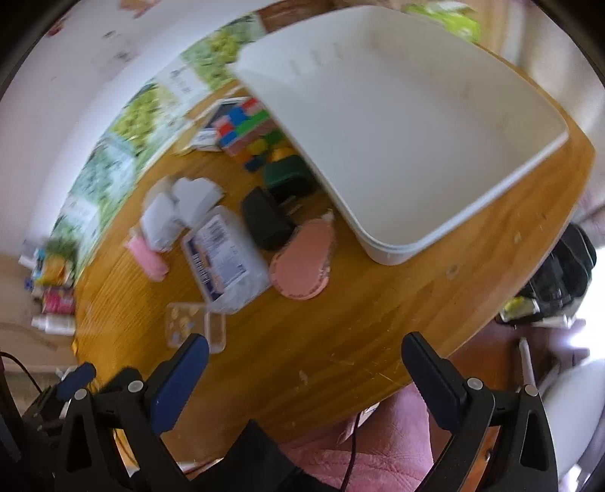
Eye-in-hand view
Of the two, the empty white bin at (397, 121) and the surface at (496, 360), the farther is the surface at (496, 360).
For the surface at (239, 125) versus the surface at (160, 300), the deeper object is the surface at (160, 300).
Between the surface at (410, 95) and the surface at (147, 395), the one more in the foreground is the surface at (147, 395).
The actual distance between the empty white bin at (397, 121) and the surface at (147, 395) is close to 0.291 metres.
Along the camera's viewing axis, the surface at (204, 137) is 0.246 metres out.
